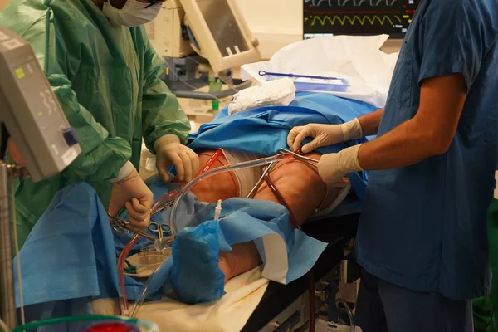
Query: How long would the surgical instrument at <295, 75> be if I held it up to a ruler, in m? Format: JSON
Result: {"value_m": 0.3}
Query: The surgical instrument at <295, 75> and the white latex glove at <323, 135>: distance, in m? Format: JSON
Result: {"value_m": 0.7}
Query: Tell me if the surgical instrument at <295, 75> is wider than 0.031 meters. Format: JSON
Result: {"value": false}
